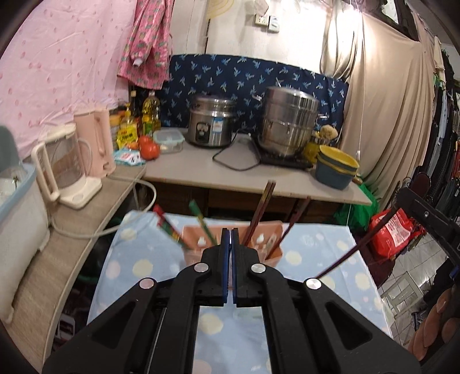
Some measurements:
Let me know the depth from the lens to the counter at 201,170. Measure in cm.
70 cm.
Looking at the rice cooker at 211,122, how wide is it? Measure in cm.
23 cm.
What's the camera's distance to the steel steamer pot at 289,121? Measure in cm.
71 cm.
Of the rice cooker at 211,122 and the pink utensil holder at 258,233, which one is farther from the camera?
The rice cooker.
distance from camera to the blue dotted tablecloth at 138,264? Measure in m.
0.35 m.
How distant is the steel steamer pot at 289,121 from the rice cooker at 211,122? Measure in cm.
36 cm.
